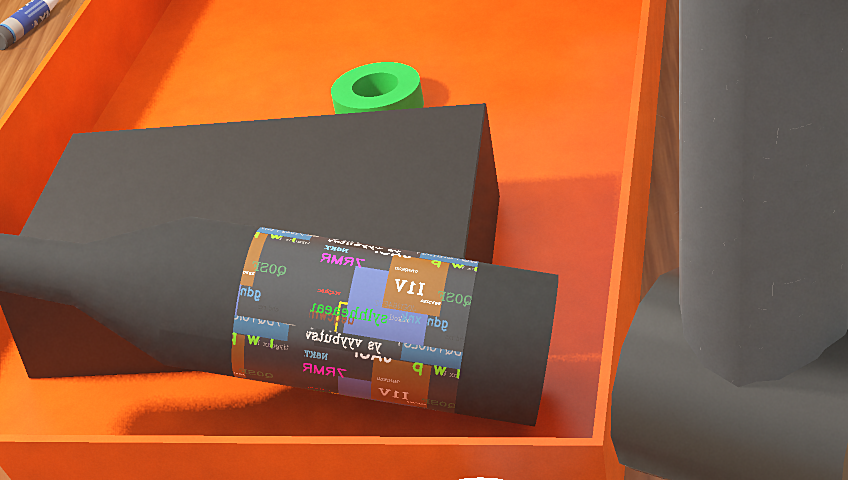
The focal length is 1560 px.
(1) What's the depth of the spot at pixel (x=462, y=435) in this frame? Measure in mm. Just the number.
Solution: 789
(2) So is the spot at pixel (x=1, y=39) further from the camera than 2000 mm, would you say? Answer yes or no.
Solution: No
(3) Determine the additional camera distance of the spot at pixel (x=413, y=3) over the spot at pixel (x=380, y=261). Measure in mm. Just the number.
Solution: 431
(4) i need the depth for the spot at pixel (x=593, y=40)
Measure in mm. Just the number.
Solution: 1099
(5) How far is the spot at pixel (x=526, y=257) from me, looking through this camera? Measure in mm. Just the number.
Solution: 903
(6) At what distance from the camera does the spot at pixel (x=497, y=256) appear? Measure in mm. Just the number.
Solution: 908
